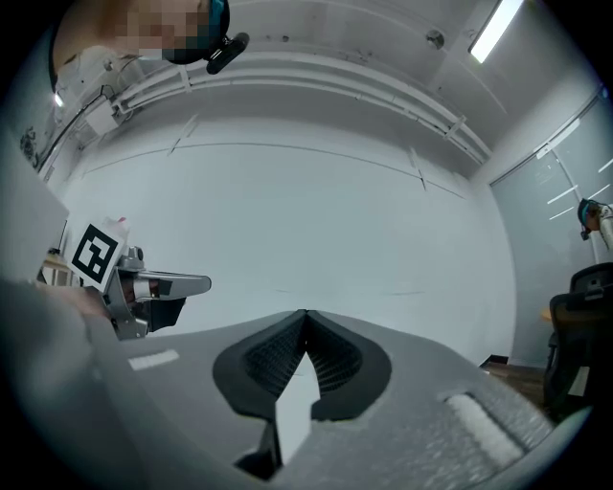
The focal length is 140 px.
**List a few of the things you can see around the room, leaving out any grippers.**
Office chair, ceiling light, white wall, person

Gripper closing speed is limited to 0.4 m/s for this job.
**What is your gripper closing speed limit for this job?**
0.4 m/s

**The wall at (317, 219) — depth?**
About 888mm.

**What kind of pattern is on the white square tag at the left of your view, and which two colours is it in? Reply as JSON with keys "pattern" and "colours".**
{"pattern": "blocky square marker", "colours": ["black", "white"]}

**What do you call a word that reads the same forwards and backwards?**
A palindrome

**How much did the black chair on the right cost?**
I can't tell the chair's price from a photo.

